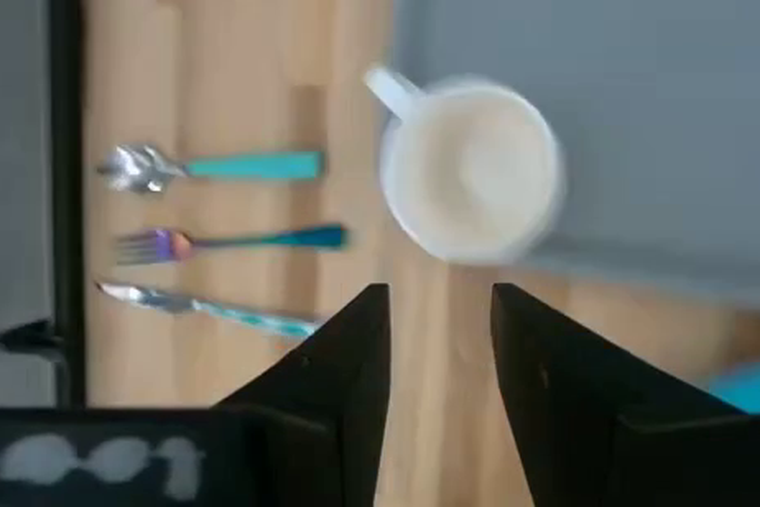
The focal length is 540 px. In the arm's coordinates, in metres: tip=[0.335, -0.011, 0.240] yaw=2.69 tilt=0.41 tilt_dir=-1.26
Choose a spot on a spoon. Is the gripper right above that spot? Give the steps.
Spoon: at (139, 170)
Going straight down, the gripper lands at: (525, 224)
Offset right in the picture ≈ -0.297 m
Offset up in the picture ≈ 0.040 m
Picture right, in the arm's axes = (cos(yaw), sin(yaw)) = (cos(2.69), sin(2.69)) = (-0.900, 0.436)
Picture up, in the arm's axes = (-sin(yaw), cos(yaw)) = (-0.436, -0.900)
Move = offset right · picture right + offset up · picture up = -0.297 · (-0.900, 0.436) + 0.040 · (-0.436, -0.900) = (0.250, -0.165) m
Target = tip + move = (0.335, -0.011) + (0.250, -0.165) = (0.585, -0.176) m
Distance to move = √(0.250² + (-0.165)²) = 0.300 m
Lined up (within 0.02 m)? 0.300 ≥ 0.02, so no
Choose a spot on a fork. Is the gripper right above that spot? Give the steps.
Fork: at (153, 246)
Going straight down, the gripper lands at: (525, 224)
Offset right in the picture ≈ -0.299 m
Offset up in the picture ≈ -0.022 m
Picture right, in the arm's axes = (cos(yaw), sin(yaw)) = (cos(2.69), sin(2.69)) = (-0.900, 0.436)
Picture up, in the arm's axes = (-sin(yaw), cos(yaw)) = (-0.436, -0.900)
Move = offset right · picture right + offset up · picture up = -0.299 · (-0.900, 0.436) + (-0.022) · (-0.436, -0.900) = (0.279, -0.111) m
Target = tip + move = (0.335, -0.011) + (0.279, -0.111) = (0.614, -0.122) m
Distance to move = √(0.279² + (-0.111)²) = 0.300 m
Lined up (within 0.02 m)? 0.300 ≥ 0.02, so no
